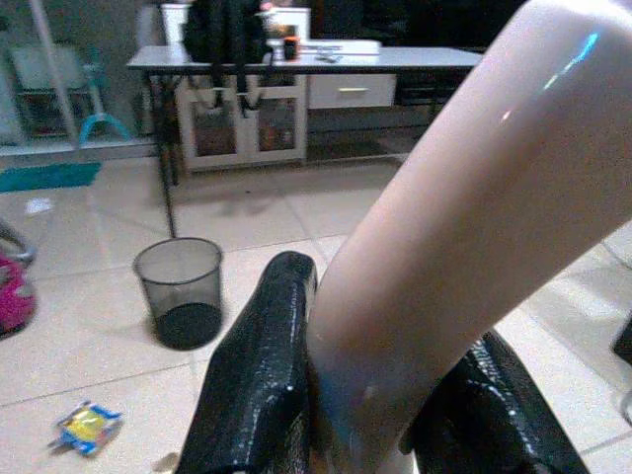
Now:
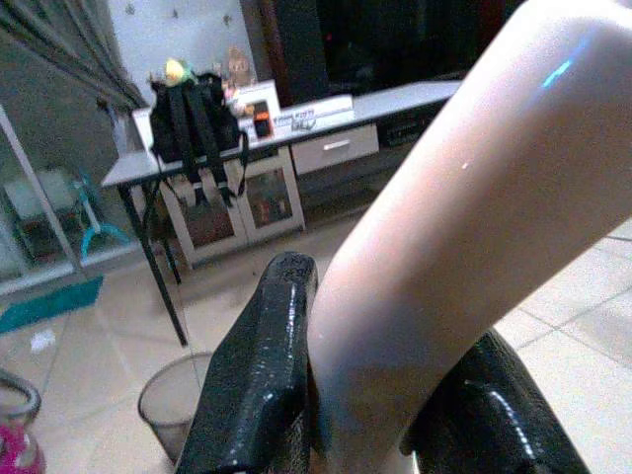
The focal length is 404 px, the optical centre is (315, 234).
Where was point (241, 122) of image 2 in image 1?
[270, 40]
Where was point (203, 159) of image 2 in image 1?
[229, 67]
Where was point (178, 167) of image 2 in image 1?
[206, 66]
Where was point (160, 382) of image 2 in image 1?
[155, 253]
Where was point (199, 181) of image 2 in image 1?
[221, 87]
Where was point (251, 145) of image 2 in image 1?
[276, 65]
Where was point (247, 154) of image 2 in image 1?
[270, 73]
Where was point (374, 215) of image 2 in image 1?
on the gripper
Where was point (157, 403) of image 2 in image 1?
[150, 270]
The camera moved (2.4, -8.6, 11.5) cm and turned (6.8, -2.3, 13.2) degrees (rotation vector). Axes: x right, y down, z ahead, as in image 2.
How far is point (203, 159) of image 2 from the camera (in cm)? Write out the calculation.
In image 1: (229, 67)
Lens distortion: small
Corrected for the turn = (229, 67) rotated by (-6.8, 2.3, -13.2) degrees = (220, 142)
Disparity in x = 220 − 203 = 17 px
Pixels from centre = 220 − 315 = -95 px
Depth = (focal length × move right − pixels from centre × move ahead) / disparity = (404 × 2.4 − (-95) × 11.5) / 17 = (969.6 − (-1092.5)) / 17 = 2062.1 / 17 = 121.3 cm
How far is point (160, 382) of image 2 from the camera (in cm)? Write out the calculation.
In image 1: (155, 253)
Lens distortion: small
Corrected for the turn = (155, 253) rotated by (-6.8, 2.3, -13.2) degrees = (185, 335)
Disparity in y = 335 − 382 = -47 px
Pixels from centre = 335 − 234 = 101 px
Depth = (focal length × move down − pixels from centre × move ahead) / disparity = (404 × (-8.6) − 101 × 11.5) / (-47) = (-3474.4 − 1161.5) / (-47) = -4635.9 / (-47) = 98.6 cm
